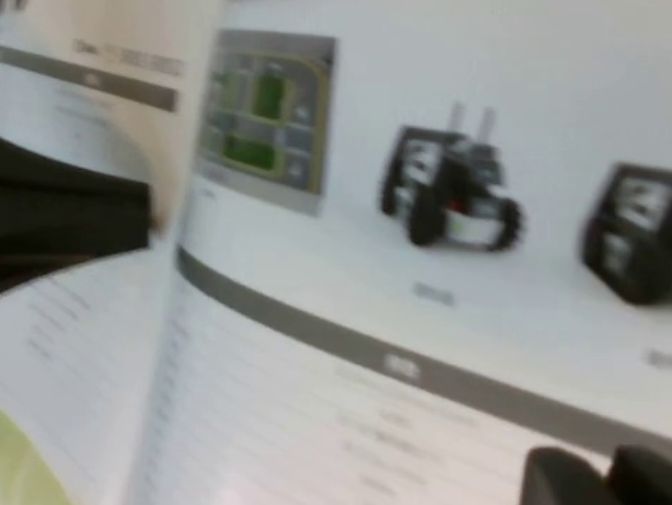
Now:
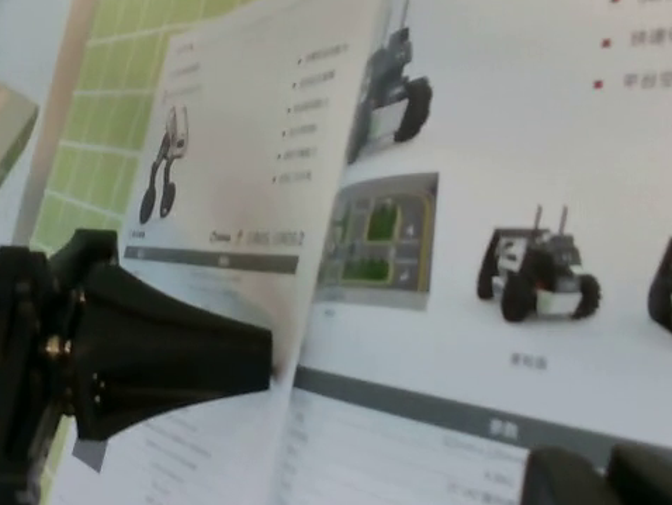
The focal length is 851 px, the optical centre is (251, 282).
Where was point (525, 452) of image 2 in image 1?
[426, 395]
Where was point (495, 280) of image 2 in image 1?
[399, 192]
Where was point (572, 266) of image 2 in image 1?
[491, 186]
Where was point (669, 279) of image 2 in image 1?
[606, 215]
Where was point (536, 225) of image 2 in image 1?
[453, 129]
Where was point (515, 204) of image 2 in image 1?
[428, 96]
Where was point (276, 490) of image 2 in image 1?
[157, 378]
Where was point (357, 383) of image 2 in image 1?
[240, 283]
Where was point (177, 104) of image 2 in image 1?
out of view
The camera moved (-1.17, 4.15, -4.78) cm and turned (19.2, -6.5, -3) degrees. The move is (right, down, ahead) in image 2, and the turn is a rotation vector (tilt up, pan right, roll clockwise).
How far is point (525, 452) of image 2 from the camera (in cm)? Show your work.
Match in image 1: (426, 395)
Lens distortion: small
With the camera's turn undone = (426, 395) rotated by (-19.2, 6.5, 3) degrees = (542, 735)
Shift in y = 735 - 452 = 283 px
Pixels from centre = 735 - 282 = 453 px
Depth = (focal length * move down - pixels from centre * move ahead) / shift = (851 * 4.15 - 453 * (-4.78)) / 283 = (3531.65 - (-2165.34)) / 283 = 5696.99 / 283 = 20.1 cm
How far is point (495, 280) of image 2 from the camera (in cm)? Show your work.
Match in image 1: (399, 192)
Lens distortion: small
With the camera's turn undone = (399, 192) rotated by (-19.2, 6.5, 3) degrees = (503, 494)
Shift in y = 494 - 280 = 214 px
Pixels from centre = 494 - 282 = 212 px
Depth = (focal length * move down - pixels from centre * move ahead) / shift = (851 * 4.15 - 212 * (-4.78)) / 214 = (3531.65 - (-1013.36)) / 214 = 4545.01 / 214 = 21.2 cm
